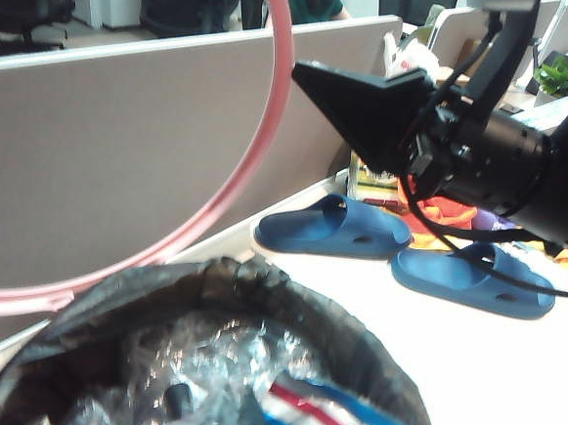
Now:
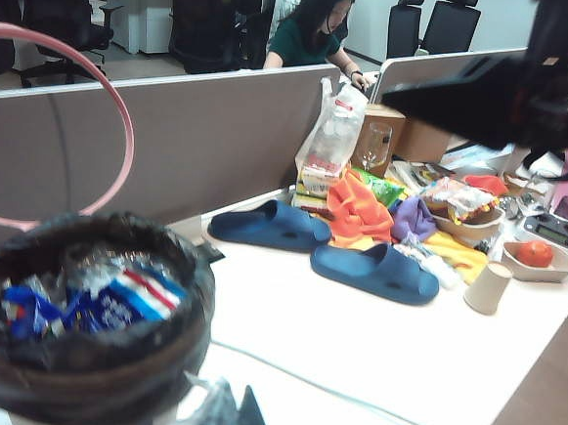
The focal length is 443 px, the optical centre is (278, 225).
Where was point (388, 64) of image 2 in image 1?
[445, 18]
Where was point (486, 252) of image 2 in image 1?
out of view
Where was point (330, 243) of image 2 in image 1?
[411, 245]
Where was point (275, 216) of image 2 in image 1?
[345, 218]
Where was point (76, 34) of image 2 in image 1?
[35, 7]
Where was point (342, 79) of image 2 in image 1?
[401, 36]
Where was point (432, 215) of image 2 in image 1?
hidden
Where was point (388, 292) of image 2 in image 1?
[500, 306]
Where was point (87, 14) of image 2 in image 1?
out of view
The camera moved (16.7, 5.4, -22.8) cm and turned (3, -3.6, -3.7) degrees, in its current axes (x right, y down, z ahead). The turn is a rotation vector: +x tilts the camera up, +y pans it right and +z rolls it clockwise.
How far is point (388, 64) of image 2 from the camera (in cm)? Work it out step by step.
Same point in image 1: (445, 18)
Lens distortion: small
With the camera's turn undone = (445, 18) rotated by (-3, 3.6, 3.7) degrees = (486, 53)
Shift in x = 486 - 388 = 98 px
Pixels from centre = 486 - 278 = 208 px
Depth = (focal length · move right - pixels from centre · move ahead) / shift = (443 · 16.7 - 208 · (-22.8)) / 98 = (7398.1 - (-4742.4)) / 98 = 12140.5 / 98 = 123.9 cm
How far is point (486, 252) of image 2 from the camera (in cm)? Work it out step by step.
Same point in image 1: out of view, so can't triangulate
Estimated depth ≈ 109.4 cm
